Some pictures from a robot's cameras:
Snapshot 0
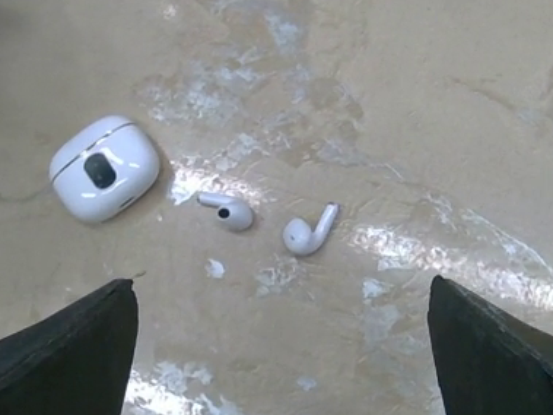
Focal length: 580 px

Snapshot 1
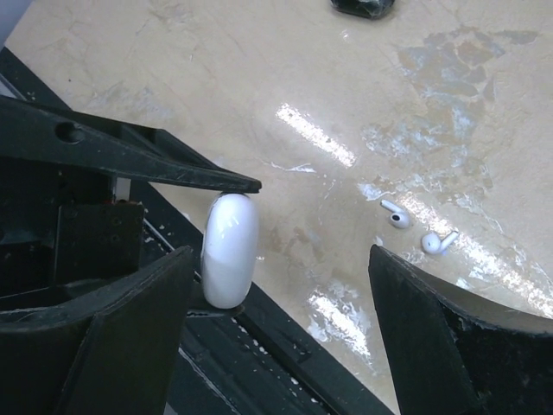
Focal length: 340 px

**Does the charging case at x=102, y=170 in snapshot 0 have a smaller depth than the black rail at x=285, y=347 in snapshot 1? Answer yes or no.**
Yes

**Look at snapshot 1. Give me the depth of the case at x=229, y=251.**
~14.8 centimeters

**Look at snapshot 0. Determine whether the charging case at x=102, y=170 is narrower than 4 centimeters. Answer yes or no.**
No

